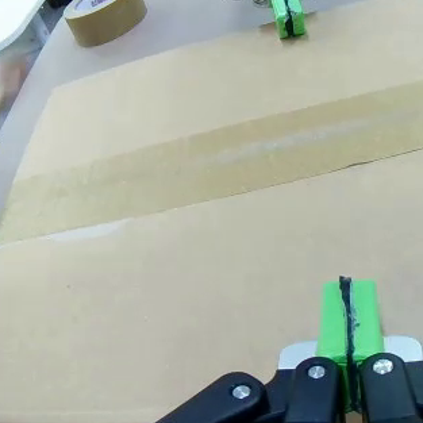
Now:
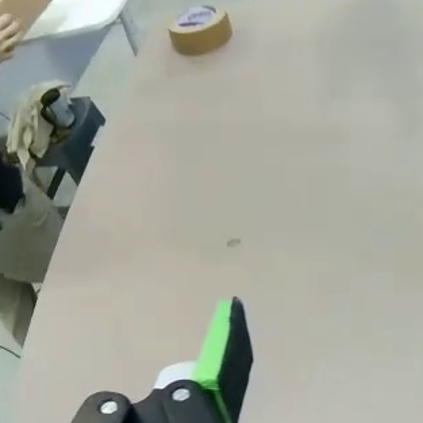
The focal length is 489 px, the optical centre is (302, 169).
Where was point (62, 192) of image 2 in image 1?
hidden
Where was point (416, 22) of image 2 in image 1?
out of view
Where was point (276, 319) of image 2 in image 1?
hidden
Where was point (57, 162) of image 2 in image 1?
hidden
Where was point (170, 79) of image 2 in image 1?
[73, 75]
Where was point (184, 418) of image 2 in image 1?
on the gripper
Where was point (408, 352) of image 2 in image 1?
out of view
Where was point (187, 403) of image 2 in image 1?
on the gripper
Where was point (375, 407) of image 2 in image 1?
out of view
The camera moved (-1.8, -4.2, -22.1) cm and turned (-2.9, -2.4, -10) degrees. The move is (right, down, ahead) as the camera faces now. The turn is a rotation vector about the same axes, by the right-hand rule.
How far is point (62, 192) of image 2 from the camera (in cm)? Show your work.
Match in image 1: hidden, so can't triangulate
Depth by eye ≈ 177.3 cm
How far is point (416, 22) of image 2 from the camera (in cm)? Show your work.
Match in image 1: out of view, so can't triangulate
Depth by eye ≈ 81.5 cm
